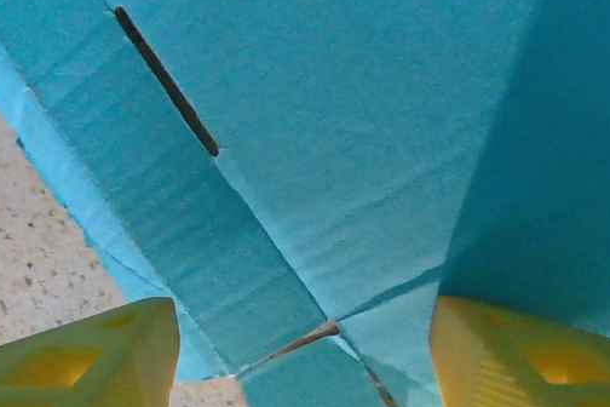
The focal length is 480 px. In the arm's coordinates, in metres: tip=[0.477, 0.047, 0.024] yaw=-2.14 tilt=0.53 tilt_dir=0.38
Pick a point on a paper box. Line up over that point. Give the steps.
Paper box: at (333, 33)
Where the gripper would land: (324, 300)
Error right in the image ≈ 0.003 m
Error up in the image ≈ 0.055 m
Image right, in the arm's axes = (cos(yaw), sin(yaw)) = (cos(-2.14), sin(-2.14)) = (-0.539, -0.842)
Image up, in the arm's axes = (-sin(yaw), cos(yaw)) = (0.842, -0.539)
Move = error right · image right + error up · image up = 0.003 · (-0.539, -0.842) + 0.055 · (0.842, -0.539) = (0.045, -0.032) m
Goal = tip + move = (0.477, 0.047) + (0.045, -0.032) = (0.522, 0.015) m
Length of the move = √(0.045² + (-0.032)²) = 0.055 m
Lined up to begin with (within 0.02 m)? 0.055 ≥ 0.02, so no
